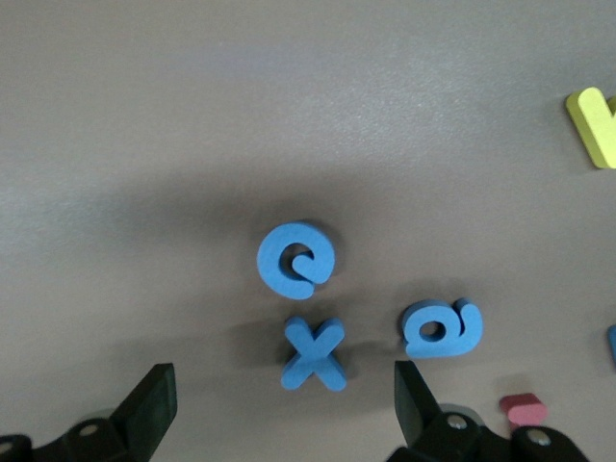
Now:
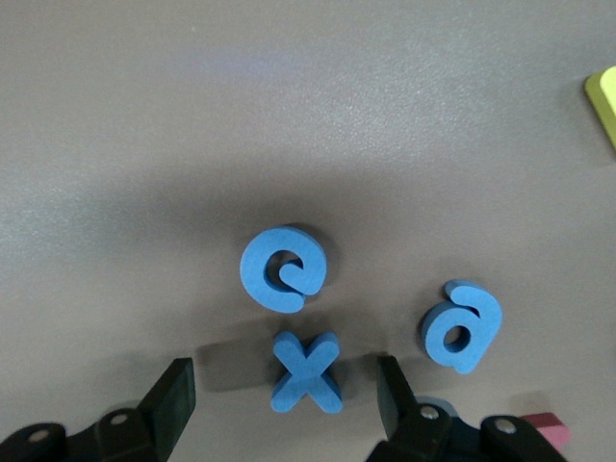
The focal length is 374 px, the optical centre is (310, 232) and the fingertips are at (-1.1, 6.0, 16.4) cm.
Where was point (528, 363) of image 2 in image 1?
[512, 349]
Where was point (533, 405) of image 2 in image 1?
[516, 386]
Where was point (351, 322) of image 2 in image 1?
[355, 309]
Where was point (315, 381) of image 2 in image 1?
[321, 362]
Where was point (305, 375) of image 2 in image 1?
[313, 356]
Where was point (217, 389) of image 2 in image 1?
[231, 368]
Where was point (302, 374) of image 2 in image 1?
[310, 355]
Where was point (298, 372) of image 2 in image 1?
[307, 353]
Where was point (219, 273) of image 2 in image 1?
[236, 264]
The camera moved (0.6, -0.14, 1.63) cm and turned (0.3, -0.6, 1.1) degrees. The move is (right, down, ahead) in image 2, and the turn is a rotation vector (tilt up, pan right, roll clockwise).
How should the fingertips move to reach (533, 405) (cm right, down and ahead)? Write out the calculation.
In image 1: (516, 386)
Lens distortion: small
Corrected for the turn = (516, 386) rotated by (-0.3, 0.6, -1.1) degrees = (525, 385)
Parallax in y = 385 − 405 = -20 px
Pixels from centre = 385 − 232 = 153 px
Depth = (focal length × move down − pixels from centre × move ahead) ÷ parallax = (374 × (-0.14) − 153 × 1.63) ÷ (-20) = (-52.36 − 249.39) ÷ (-20) = -301.75 ÷ (-20) = 15.1 cm
Right of the camera ≈ 9.2 cm
Down from the camera ≈ 7.1 cm
Offset = (right, down, depth) − fingertips = (9.2, 7.1, 15.1) − (-1.1, 6.0, 16.4) = (10.3, 1.1, -1.3) cm
Between the fingers? no
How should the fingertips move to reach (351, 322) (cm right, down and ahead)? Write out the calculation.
In image 1: (355, 309)
Lens distortion: small
Corrected for the turn = (355, 309) rotated by (-0.3, 0.6, -1.1) degrees = (361, 310)
Parallax in y = 310 − 322 = -12 px
Pixels from centre = 310 − 232 = 78 px
Depth = (focal length × move down − pixels from centre × move ahead) ÷ parallax = (374 × (-0.14) − 78 × 1.63) ÷ (-12) = (-52.36 − 127.14) ÷ (-12) = -179.5 ÷ (-12) = 15.0 cm
Right of the camera = (x − centre x) × depth ÷ focal length = (351 − 310) × 15.0 ÷ 374 = 1.6 cm
Down from the camera = (y − centre y) × depth ÷ focal length = (322 − 232) × 15.0 ÷ 374 = 3.6 cm
Offset = (right, down, depth) − fingertips = (1.6, 3.6, 15.0) − (-1.1, 6.0, 16.4) = (2.7, -2.4, -1.4) cm
Between the fingers? no
